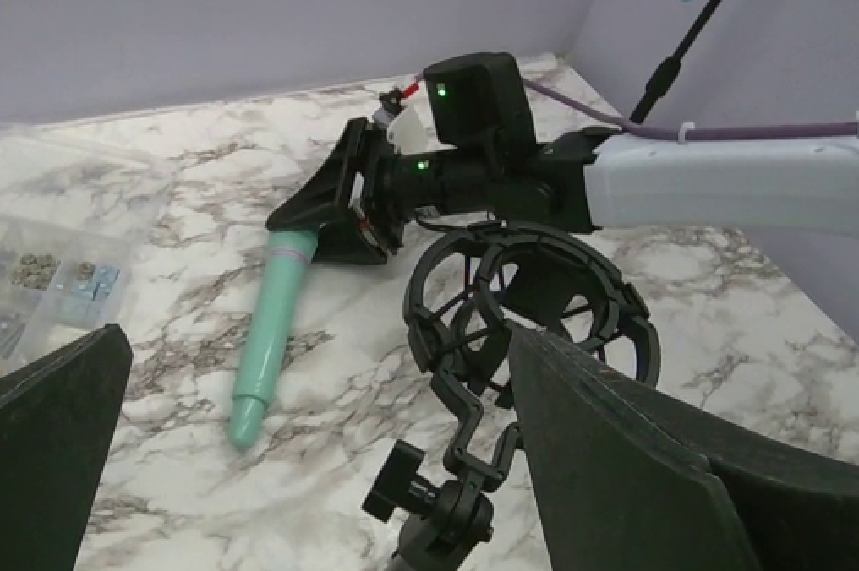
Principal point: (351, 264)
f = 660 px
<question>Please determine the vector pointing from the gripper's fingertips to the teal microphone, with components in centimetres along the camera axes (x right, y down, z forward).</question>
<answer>(-5.7, 3.7, 39.2)</answer>
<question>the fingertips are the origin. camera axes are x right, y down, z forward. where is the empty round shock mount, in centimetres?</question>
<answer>(7.8, -0.6, 11.0)</answer>
